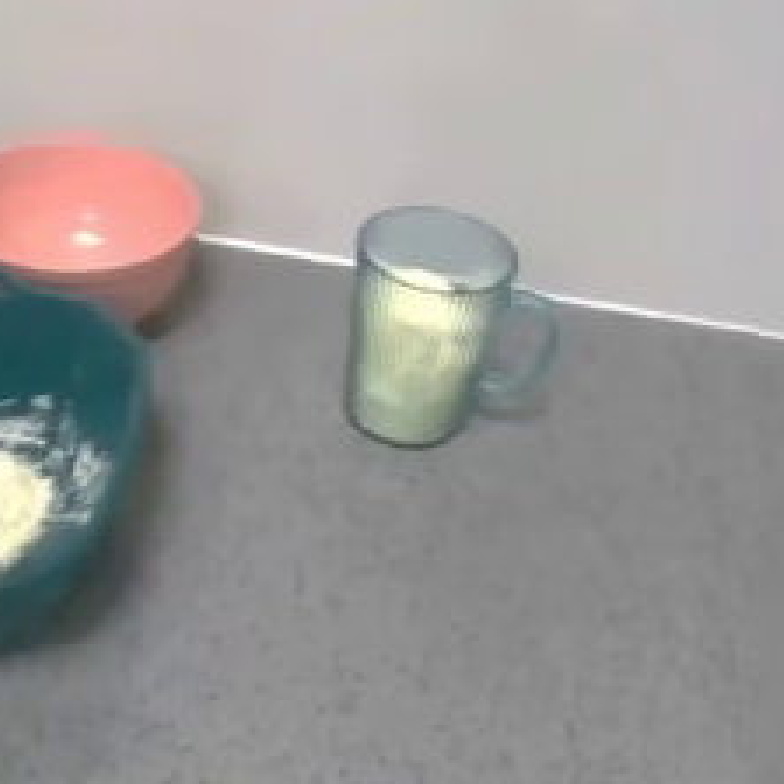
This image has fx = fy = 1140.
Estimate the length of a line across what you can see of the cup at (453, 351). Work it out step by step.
True size ≈ 12.6 cm
Edges: (447, 439), (464, 215)
Size in pixels = √((464 − 447)² + (439 − 215)²) = 225 px
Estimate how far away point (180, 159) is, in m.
0.743
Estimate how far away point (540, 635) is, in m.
0.563
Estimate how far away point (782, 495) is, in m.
0.656
